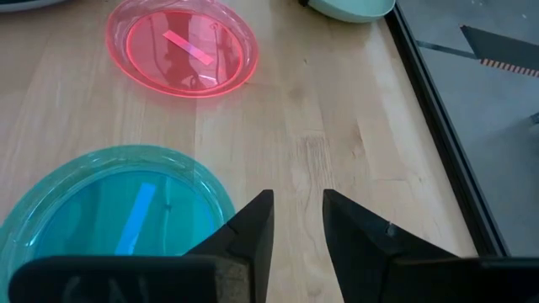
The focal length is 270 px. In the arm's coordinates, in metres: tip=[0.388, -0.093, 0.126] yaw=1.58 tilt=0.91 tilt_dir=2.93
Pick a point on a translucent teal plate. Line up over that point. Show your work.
Translucent teal plate: pixel (131, 201)
Going straight down, the gripper lands at: (237, 256)
Error right in the image ~ -0.088 m
Error up in the image ~ 0.038 m
Image right, in the arm's axes = (cos(yaw), sin(yaw)) = (cos(1.58), sin(1.58)) = (-0.009, 1.000)
Image up, in the arm's axes = (-sin(yaw), cos(yaw)) = (-1.000, -0.009)
Move = error right * image right + error up * image up = -0.088 * (-0.009, 1.000) + 0.038 * (-1.000, -0.009) = (-0.037, -0.088) m
Target = tip + move = (0.388, -0.093) + (-0.037, -0.088) = (0.351, -0.181) m
Distance to move = sqrt((-0.037)**2 + (-0.088)**2) = 0.095 m
Lined up to begin with (within 0.02 m)? 0.095 >= 0.02, so no
